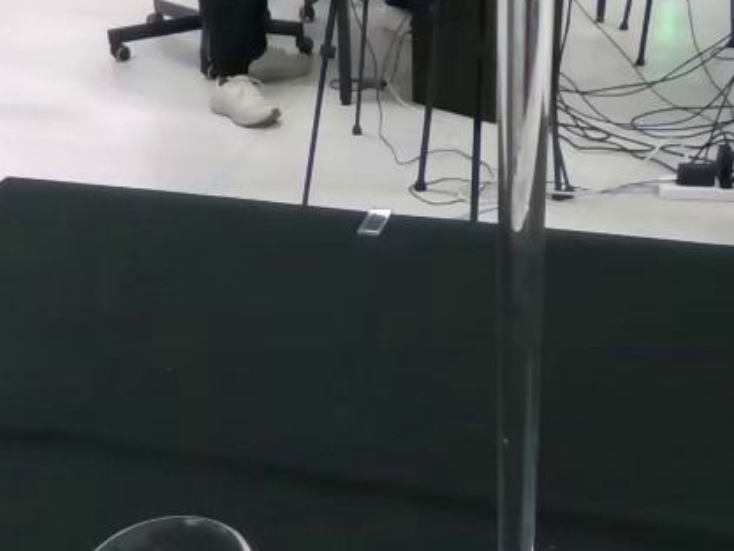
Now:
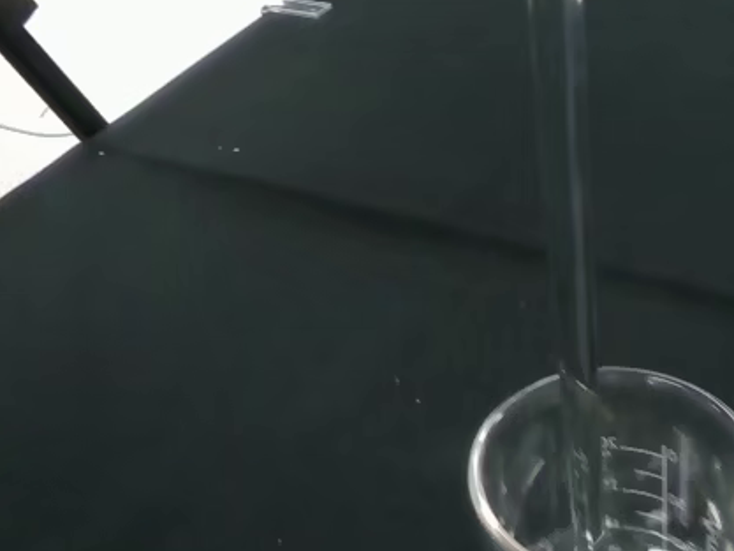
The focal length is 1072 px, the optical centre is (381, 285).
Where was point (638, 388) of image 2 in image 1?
[180, 527]
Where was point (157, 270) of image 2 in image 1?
out of view
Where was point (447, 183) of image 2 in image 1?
[62, 398]
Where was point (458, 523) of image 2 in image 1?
out of view
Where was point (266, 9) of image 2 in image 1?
out of view
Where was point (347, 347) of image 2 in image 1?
out of view
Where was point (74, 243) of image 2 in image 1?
out of view
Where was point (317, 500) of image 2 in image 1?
out of view
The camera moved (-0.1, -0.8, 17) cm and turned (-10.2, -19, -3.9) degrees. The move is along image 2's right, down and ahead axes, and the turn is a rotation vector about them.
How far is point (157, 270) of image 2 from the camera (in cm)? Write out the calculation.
Match in image 1: out of view, so can't triangulate
Depth ≈ 51.1 cm
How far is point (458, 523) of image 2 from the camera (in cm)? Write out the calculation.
Match in image 1: out of view, so can't triangulate
Depth ≈ 36.9 cm
